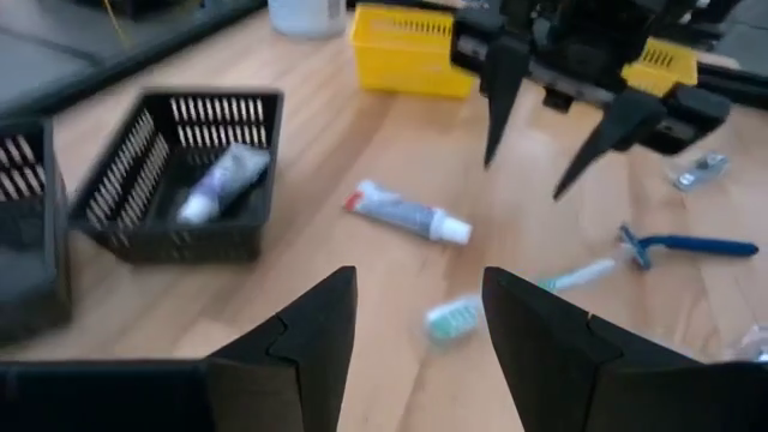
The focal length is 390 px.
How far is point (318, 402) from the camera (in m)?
0.07
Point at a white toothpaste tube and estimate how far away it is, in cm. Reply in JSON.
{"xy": [375, 202], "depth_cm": 30.9}
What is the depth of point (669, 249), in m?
0.32
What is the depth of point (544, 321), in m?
0.07
